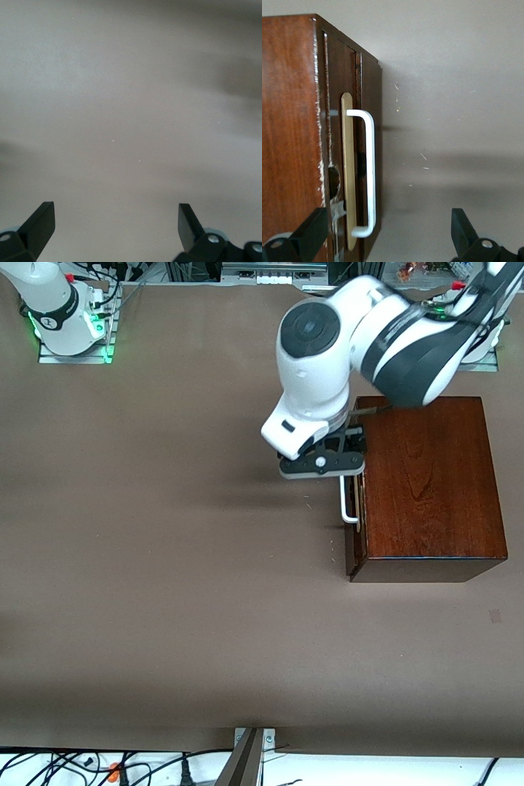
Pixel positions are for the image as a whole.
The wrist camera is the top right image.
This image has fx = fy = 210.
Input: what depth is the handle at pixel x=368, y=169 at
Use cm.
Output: Around 25.7 cm.
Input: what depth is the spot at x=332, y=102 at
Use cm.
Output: Around 22.8 cm.
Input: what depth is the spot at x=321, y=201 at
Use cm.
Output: Around 22.0 cm.
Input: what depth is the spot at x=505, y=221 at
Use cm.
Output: Around 38.6 cm.
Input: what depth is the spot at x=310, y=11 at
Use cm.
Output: Around 41.7 cm.
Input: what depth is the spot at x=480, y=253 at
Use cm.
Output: Around 9.4 cm.
